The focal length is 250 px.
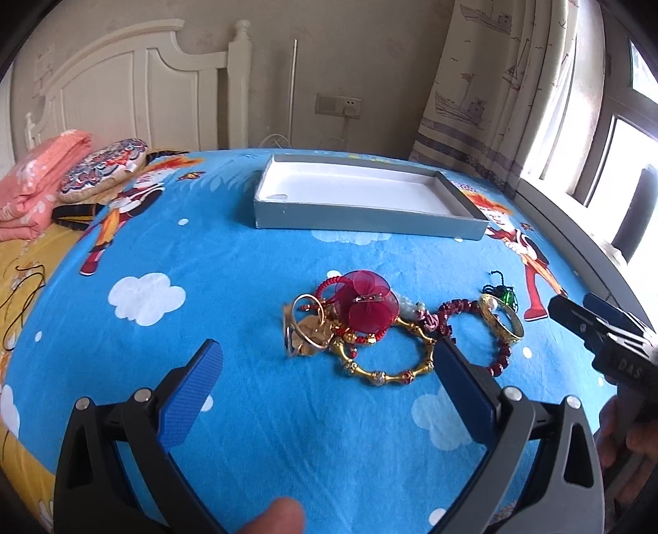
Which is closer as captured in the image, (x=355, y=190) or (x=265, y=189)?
(x=265, y=189)

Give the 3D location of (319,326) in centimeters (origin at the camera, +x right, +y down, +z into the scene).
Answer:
(-0.6, 3.9, 17.3)

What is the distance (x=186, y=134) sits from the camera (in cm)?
80.2

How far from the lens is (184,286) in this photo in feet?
0.65

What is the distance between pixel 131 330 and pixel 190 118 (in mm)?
968

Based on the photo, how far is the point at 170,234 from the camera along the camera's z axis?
246 mm

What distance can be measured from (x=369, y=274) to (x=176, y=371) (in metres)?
0.14

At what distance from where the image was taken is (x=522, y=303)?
22.4 cm

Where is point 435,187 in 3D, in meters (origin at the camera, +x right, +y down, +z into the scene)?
(0.193, -0.148, 0.407)

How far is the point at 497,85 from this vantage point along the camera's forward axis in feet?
1.48

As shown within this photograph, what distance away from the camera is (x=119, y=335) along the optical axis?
0.492 ft

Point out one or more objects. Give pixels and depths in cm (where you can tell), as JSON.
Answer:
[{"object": "red flower hair tie", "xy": [366, 306]}, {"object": "black headband", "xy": [74, 214]}, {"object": "empty grey box", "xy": [362, 218], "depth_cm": 26.6}, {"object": "gold bamboo-style bangle", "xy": [383, 380]}, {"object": "round patterned cushion", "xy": [103, 169]}, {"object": "white headboard", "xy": [136, 90]}]

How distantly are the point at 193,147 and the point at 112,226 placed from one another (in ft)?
2.58

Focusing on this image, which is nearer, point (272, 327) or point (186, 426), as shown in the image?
point (186, 426)

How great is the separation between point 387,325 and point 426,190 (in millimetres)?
318

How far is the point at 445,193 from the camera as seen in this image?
382mm

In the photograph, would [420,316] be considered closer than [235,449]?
No

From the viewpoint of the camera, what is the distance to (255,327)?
179mm
